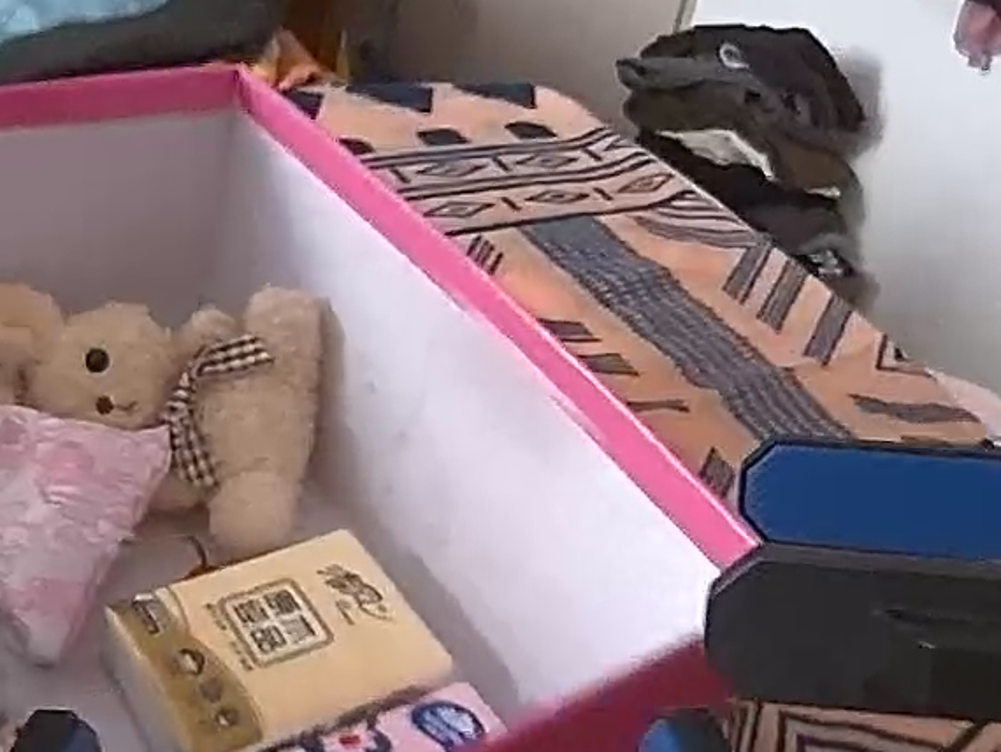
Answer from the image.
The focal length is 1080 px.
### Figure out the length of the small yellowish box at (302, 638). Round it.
7 centimeters.

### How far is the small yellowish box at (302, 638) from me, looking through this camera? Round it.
26 centimeters.

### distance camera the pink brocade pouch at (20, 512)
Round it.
26 centimeters.

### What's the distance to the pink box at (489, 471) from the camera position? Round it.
26 centimeters.

